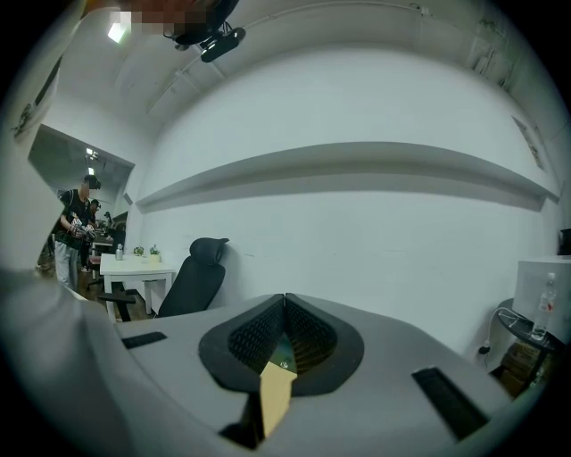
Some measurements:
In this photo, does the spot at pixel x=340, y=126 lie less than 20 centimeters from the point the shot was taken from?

nope

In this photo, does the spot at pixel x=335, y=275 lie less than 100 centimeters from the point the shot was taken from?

yep

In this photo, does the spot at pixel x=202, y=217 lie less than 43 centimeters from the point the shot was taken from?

nope

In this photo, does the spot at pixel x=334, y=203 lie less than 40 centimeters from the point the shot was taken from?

nope

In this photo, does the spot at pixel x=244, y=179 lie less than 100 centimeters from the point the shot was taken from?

yep

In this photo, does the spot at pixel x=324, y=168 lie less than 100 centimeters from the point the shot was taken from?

yep

